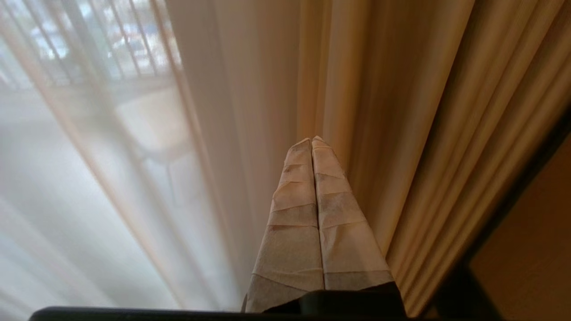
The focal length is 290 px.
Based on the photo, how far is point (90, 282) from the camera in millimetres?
822

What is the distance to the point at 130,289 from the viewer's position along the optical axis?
86.5 cm

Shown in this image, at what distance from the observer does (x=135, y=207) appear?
649 mm

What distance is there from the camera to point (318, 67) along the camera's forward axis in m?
0.46

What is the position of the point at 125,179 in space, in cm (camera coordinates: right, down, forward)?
(-33.8, 3.8, 59.7)

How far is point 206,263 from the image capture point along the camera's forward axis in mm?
813

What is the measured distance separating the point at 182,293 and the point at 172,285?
54 mm

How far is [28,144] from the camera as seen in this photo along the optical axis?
0.52m

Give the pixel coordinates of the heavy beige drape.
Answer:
(357, 89)

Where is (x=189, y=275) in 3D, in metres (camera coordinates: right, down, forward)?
(-0.288, 0.338, 0.845)

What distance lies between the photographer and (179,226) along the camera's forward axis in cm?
70.5

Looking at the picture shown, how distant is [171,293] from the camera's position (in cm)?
90.3
